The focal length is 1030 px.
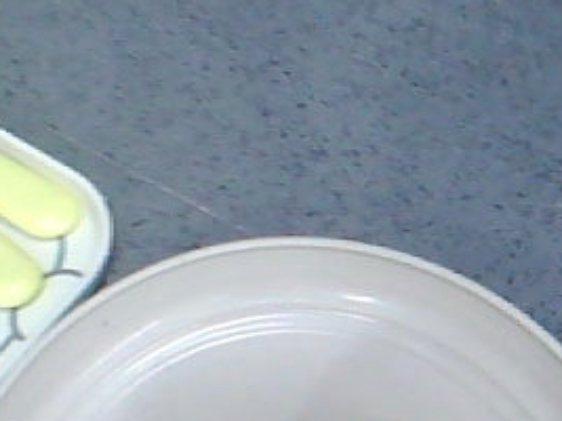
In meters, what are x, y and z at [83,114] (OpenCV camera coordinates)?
(-0.076, -0.037, 0.396)

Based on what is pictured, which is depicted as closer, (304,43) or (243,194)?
(243,194)

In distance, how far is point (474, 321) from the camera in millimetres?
312

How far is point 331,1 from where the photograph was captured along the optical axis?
424 mm

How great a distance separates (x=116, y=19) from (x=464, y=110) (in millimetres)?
145

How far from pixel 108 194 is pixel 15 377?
0.306ft

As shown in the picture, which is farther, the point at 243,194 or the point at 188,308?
the point at 243,194

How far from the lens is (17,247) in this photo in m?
0.351

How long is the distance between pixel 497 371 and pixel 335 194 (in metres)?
0.092

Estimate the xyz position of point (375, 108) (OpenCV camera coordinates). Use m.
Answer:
(0.035, -0.038, 0.391)

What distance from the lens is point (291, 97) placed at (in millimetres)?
396

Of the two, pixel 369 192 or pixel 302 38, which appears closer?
pixel 369 192

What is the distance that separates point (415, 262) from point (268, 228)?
0.064 m

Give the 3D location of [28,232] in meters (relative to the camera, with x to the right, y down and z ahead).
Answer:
(-0.087, 0.008, 0.353)

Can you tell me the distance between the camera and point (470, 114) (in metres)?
0.387

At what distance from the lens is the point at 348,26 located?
416mm

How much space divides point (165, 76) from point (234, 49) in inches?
1.17

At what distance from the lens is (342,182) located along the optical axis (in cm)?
37.2

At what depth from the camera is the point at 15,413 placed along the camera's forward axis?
30.0 cm

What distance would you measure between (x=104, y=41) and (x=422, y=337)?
0.185 m

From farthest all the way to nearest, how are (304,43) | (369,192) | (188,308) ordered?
(304,43)
(369,192)
(188,308)

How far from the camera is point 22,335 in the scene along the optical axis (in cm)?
33.6

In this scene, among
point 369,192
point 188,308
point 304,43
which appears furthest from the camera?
point 304,43
